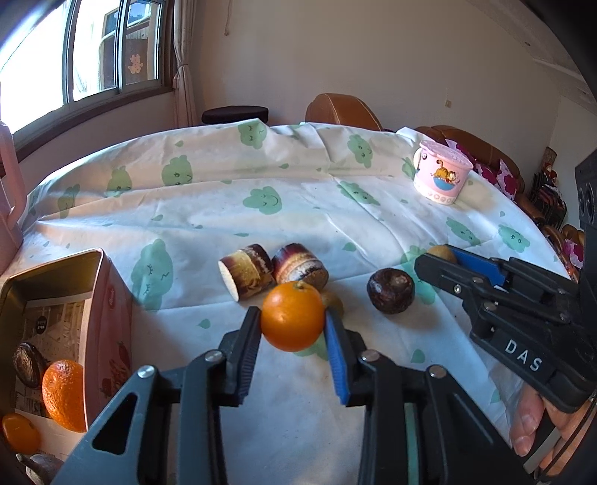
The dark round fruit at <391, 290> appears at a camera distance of 5.8 inches.
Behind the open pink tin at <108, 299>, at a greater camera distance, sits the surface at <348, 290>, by 2.6 inches.
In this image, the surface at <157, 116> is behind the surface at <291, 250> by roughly 48.8 inches.
